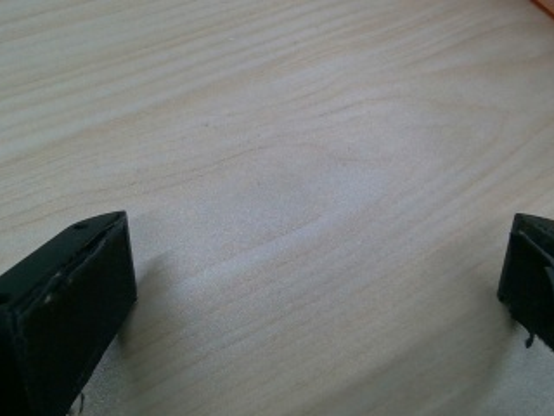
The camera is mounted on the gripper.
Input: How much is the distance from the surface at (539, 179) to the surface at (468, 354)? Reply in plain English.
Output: Measured in 3D, the distance from the surface at (539, 179) to the surface at (468, 354) is 6.8 cm.
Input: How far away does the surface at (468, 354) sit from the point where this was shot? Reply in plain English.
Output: The camera sees the surface at (468, 354) at a depth of 10.6 cm.
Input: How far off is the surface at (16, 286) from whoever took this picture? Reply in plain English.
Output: The surface at (16, 286) has a depth from the camera of 6.1 cm.
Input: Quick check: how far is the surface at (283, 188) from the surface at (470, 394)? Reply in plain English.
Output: As the crow flies, the surface at (283, 188) to the surface at (470, 394) is 8.1 cm.
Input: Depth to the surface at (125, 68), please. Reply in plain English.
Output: Relative to the camera, the surface at (125, 68) sits at a depth of 14.3 cm.
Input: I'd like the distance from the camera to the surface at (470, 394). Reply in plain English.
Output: Looking through the camera, the surface at (470, 394) is about 10.2 cm away.
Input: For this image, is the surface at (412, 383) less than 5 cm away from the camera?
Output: No
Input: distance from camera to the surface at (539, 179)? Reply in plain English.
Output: Measured from the camera, the surface at (539, 179) is 12.9 cm away.
